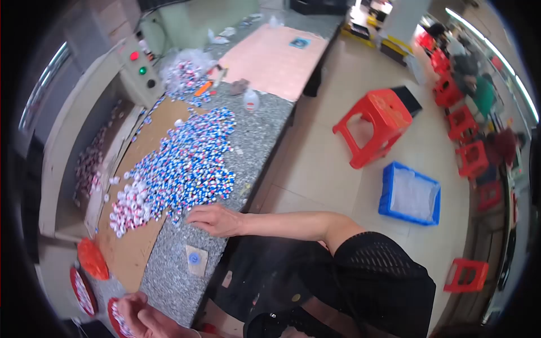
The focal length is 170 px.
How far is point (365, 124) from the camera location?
4.729ft

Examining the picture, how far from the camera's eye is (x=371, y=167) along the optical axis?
1241 mm

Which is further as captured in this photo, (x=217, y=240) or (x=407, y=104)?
(x=407, y=104)

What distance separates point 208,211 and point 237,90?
37.8 centimetres

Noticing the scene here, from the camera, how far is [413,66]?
1801 millimetres

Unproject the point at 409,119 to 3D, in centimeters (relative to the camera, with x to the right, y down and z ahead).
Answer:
(85.0, -31.0, 85.8)

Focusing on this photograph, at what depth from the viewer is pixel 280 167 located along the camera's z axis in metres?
1.185

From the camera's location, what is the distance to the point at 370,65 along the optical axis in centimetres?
166.6

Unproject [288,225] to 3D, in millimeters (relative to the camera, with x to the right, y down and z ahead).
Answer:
(20, 119, 344)

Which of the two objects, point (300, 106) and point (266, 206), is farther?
point (300, 106)

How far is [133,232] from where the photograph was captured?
34.3 cm

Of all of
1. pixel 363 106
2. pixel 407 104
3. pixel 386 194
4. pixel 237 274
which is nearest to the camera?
pixel 237 274

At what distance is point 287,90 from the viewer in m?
0.517

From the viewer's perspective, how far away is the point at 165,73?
1.526 ft

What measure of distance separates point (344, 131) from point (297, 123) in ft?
1.203

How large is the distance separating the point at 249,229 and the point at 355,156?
1.029 metres

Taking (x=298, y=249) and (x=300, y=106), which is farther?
(x=300, y=106)

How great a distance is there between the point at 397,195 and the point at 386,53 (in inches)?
95.62

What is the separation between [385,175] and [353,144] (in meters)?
0.374

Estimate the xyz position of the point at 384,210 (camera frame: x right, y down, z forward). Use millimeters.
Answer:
(743, 299, 1025)

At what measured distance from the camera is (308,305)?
17.7cm

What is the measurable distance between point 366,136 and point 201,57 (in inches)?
58.15

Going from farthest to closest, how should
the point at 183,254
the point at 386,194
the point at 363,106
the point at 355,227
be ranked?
the point at 386,194 → the point at 363,106 → the point at 183,254 → the point at 355,227
